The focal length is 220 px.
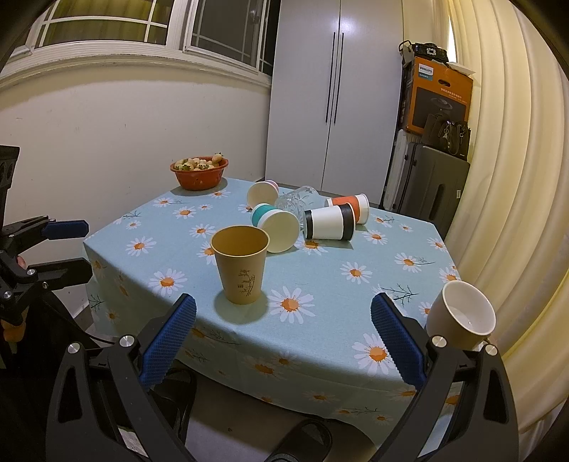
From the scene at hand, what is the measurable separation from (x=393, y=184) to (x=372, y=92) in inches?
28.16

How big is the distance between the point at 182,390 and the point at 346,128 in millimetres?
1780

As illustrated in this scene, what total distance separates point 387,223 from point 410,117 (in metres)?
1.032

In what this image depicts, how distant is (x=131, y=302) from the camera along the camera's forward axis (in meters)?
0.333

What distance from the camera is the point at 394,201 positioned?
135.6 centimetres

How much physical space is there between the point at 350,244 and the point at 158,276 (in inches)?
14.04

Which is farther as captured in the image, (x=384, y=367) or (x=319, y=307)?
(x=319, y=307)

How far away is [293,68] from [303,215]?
157.1cm

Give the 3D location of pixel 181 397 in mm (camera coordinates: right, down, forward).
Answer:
(-271, 434, 421)

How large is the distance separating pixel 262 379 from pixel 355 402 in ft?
0.472

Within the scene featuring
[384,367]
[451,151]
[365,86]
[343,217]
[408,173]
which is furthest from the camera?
[365,86]

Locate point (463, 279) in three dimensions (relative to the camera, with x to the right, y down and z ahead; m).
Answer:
(0.986, 0.236, 0.859)

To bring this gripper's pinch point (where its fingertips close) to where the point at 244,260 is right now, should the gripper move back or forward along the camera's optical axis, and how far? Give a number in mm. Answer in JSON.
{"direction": "forward", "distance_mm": 101}

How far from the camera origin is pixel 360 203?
1.508 ft

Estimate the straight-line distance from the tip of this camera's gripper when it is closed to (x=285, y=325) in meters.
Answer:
0.145

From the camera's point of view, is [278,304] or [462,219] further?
[462,219]

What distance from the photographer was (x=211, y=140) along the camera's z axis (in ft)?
3.638

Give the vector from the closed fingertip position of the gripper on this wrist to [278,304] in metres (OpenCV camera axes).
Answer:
(-0.005, 0.055, 0.155)

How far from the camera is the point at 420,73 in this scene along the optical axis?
2.782ft

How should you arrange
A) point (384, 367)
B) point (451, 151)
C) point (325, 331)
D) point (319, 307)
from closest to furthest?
point (384, 367) → point (325, 331) → point (319, 307) → point (451, 151)

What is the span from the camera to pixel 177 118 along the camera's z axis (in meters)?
0.815

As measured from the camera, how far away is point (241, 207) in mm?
537

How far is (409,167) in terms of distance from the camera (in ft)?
3.681

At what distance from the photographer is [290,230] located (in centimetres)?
37.6

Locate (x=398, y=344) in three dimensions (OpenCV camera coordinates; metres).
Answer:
(0.049, 0.046, 0.075)

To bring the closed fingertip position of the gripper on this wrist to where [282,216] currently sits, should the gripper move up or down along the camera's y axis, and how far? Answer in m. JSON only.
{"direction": "up", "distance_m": 0.069}
